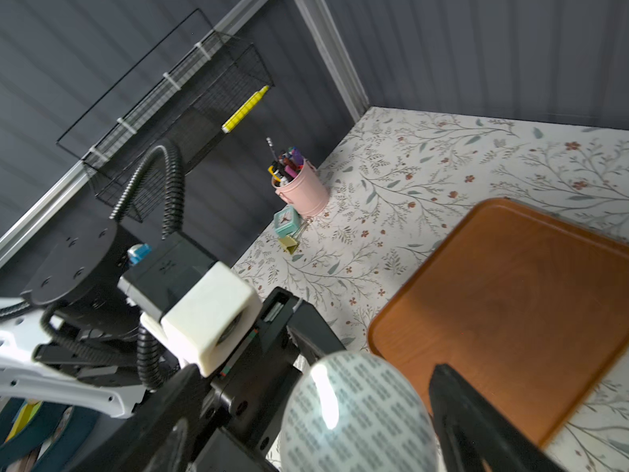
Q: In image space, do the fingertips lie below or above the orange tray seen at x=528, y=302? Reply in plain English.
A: The fingertips appear below the orange tray seen at x=528, y=302 in the image.
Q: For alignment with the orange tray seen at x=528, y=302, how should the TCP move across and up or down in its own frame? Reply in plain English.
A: It's 261 mm to the right and 142 mm down.
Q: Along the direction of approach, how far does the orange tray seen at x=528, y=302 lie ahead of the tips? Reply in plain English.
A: Something like 203 mm.
